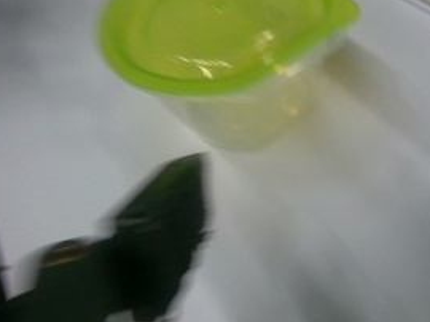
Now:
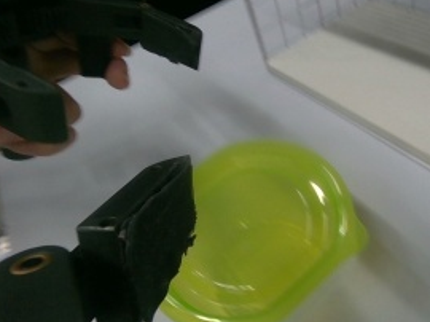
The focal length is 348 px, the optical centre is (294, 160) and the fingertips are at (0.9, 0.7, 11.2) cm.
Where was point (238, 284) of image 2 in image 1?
[208, 59]
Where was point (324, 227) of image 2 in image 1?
out of view
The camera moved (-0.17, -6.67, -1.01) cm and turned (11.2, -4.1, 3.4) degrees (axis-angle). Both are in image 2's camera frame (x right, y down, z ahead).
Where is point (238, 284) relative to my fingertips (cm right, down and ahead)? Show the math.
In image 1: (208, 59)
Lens distortion: small
Without the rotation = (208, 59) rotated by (-11.2, 4.1, -3.4) degrees = (233, 135)
Disparity in y = 135 − 284 = -149 px
Pixels from centre = 135 − 160 = -25 px
Depth = (focal length × move down − pixels from centre × move ahead) / disparity = (348 × (-6.67) − (-25) × (-1.01)) / (-149) = (-2321.16 − 25.25) / (-149) = -2346.41 / (-149) = 15.7 cm
Right of the camera = (x − centre x) × depth / focal length = (238 − 294) × 15.7 / 348 = -2.5 cm
Down from the camera = (y − centre y) × depth / focal length = (284 − 160) × 15.7 / 348 = 5.6 cm
Offset = (right, down, depth) − fingertips = (-2.5, 5.6, 15.7) − (0.9, 0.7, 11.2) = (-3.4, 4.9, 4.5) cm
Between the fingers? no
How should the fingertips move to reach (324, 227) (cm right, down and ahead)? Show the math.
In image 1: out of view, so can't triangulate
Depth ≈ 15.8 cm
Right of the camera = (x − centre x) × depth / focal length = (324 − 294) × 15.8 / 348 = 1.4 cm
Down from the camera = (y − centre y) × depth / focal length = (227 − 160) × 15.8 / 348 = 3.0 cm
Offset = (right, down, depth) − fingertips = (1.4, 3.0, 15.8) − (0.9, 0.7, 11.2) = (0.5, 2.3, 4.6) cm
Between the fingers? no
